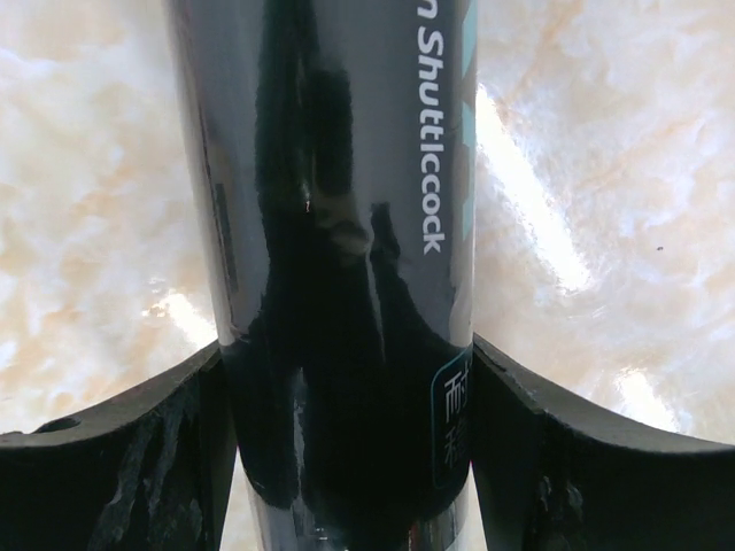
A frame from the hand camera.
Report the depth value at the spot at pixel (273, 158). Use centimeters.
8.2
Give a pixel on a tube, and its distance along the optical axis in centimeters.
(334, 230), 8.5cm
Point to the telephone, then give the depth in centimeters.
not in view
